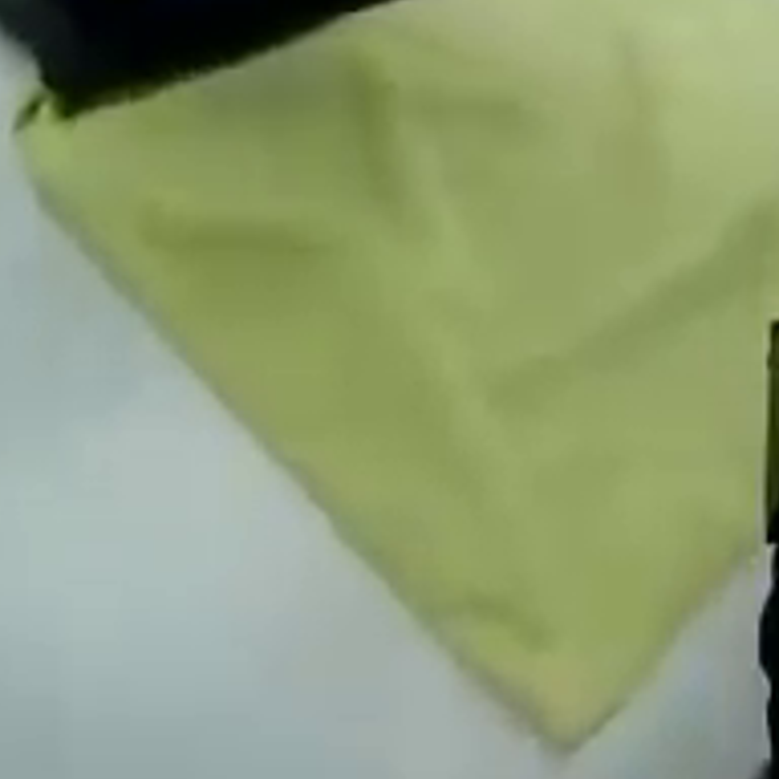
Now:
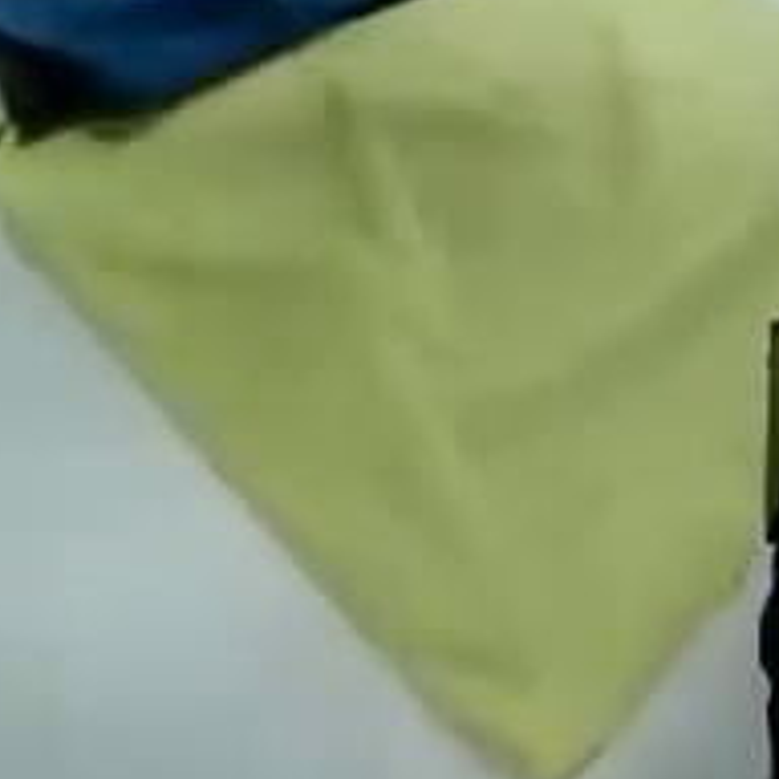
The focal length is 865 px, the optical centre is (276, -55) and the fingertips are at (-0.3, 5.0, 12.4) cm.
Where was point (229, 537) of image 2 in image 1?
[260, 501]
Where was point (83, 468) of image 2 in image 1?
[118, 436]
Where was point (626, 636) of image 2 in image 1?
[640, 599]
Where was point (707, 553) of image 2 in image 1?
[713, 533]
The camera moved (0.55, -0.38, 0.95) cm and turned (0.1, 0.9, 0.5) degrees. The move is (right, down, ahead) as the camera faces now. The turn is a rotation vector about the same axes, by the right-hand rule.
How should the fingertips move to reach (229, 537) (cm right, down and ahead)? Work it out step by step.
Same point in image 1: (260, 501)
Lens distortion: too large to triangulate
Depth by eye ≈ 16.0 cm
Right of the camera ≈ -1.0 cm
Down from the camera ≈ 13.3 cm
Offset = (right, down, depth) - fingertips = (-1.0, 13.3, 16.0) - (-0.3, 5.0, 12.4) = (-0.7, 8.3, 3.6) cm
Between the fingers? no
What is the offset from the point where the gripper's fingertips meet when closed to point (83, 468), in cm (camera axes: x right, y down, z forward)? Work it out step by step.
Same point in image 1: (118, 436)
Lens distortion: too large to triangulate
Depth by eye ≈ 17.1 cm
Right of the camera ≈ -4.5 cm
Down from the camera ≈ 12.2 cm
Offset = (right, down, depth) - fingertips = (-4.5, 12.2, 17.1) - (-0.3, 5.0, 12.4) = (-4.2, 7.2, 4.7) cm
Between the fingers? no
